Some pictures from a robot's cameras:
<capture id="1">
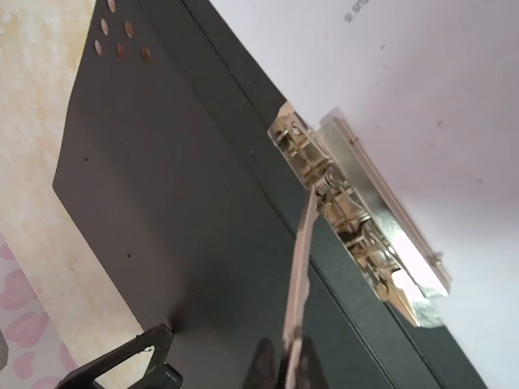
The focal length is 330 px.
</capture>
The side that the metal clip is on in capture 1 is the right.
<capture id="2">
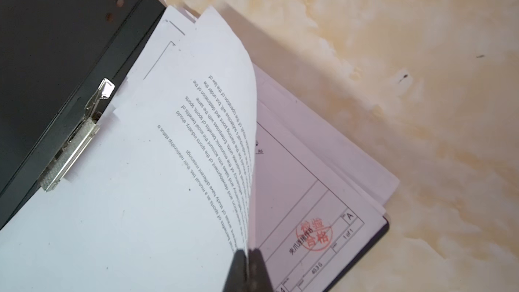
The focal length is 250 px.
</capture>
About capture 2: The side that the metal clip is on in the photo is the left.
